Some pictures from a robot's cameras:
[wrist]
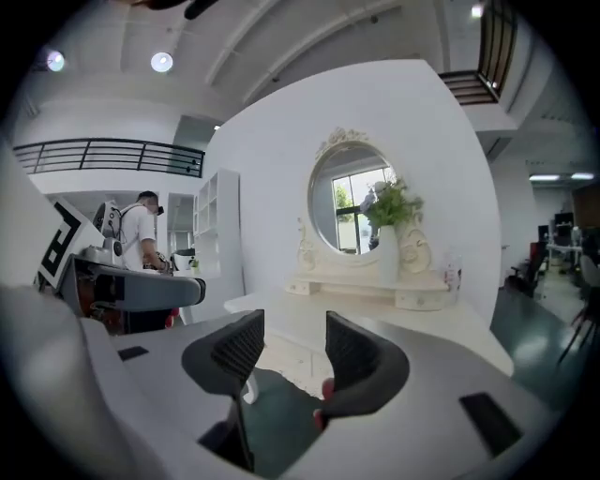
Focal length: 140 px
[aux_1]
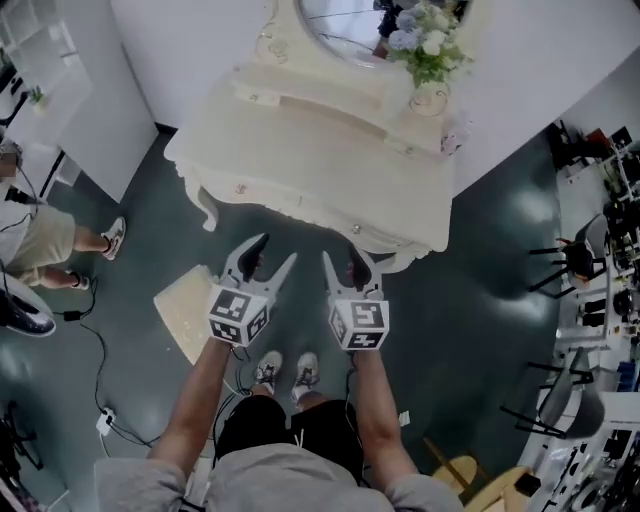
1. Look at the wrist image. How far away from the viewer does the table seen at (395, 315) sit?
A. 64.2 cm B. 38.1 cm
B.
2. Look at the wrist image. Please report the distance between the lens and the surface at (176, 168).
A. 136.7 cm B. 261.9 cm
B.
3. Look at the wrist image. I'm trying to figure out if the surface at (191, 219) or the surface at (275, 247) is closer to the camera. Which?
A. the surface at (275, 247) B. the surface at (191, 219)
A.
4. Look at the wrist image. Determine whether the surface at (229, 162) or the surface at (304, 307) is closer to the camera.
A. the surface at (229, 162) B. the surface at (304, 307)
B.
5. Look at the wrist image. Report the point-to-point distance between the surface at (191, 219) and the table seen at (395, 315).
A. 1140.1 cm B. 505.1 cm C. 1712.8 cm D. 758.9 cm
B.
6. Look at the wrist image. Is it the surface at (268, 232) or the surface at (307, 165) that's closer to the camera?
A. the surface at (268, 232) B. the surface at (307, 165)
B.
